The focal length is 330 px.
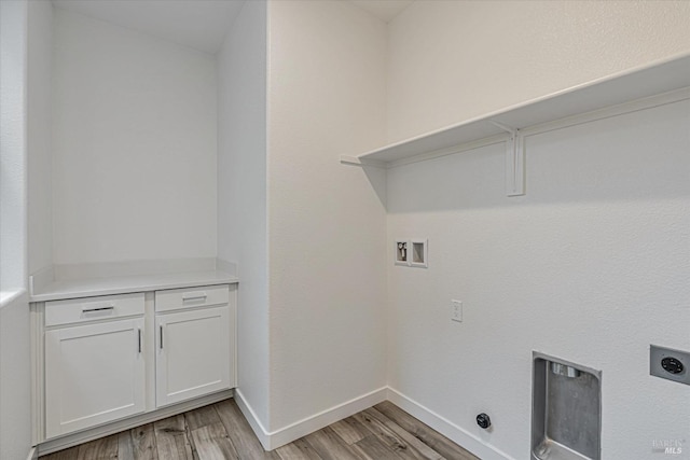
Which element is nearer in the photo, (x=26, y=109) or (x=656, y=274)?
(x=656, y=274)

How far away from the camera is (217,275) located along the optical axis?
249cm

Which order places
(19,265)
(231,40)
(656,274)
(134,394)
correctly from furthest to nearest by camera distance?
(231,40) > (134,394) > (19,265) > (656,274)

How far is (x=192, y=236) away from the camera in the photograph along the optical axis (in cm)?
269

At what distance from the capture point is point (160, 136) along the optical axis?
2562 mm

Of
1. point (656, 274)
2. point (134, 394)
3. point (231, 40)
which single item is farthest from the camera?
point (231, 40)

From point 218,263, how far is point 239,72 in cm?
149

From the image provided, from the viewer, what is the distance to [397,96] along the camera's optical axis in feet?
7.54

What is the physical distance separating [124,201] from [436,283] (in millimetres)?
2299

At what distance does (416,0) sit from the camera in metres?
2.14

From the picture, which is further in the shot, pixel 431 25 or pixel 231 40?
pixel 231 40

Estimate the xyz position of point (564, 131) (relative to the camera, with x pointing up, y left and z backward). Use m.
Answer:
(0.43, -0.96, -1.44)

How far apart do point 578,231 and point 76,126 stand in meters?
3.07

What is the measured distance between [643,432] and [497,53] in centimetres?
177

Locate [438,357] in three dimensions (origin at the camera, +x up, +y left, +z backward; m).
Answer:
(-0.77, -0.57, -1.99)

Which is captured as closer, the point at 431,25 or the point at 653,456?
the point at 653,456

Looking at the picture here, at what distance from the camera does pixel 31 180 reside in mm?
1752

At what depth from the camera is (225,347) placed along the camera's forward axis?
7.52 feet

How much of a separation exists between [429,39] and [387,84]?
0.42 meters

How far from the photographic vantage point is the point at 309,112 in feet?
6.53

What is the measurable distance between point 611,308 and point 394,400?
4.99 feet

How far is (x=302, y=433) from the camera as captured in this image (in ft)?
6.41

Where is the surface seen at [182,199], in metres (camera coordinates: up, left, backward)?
(0.24, 1.31, -2.65)
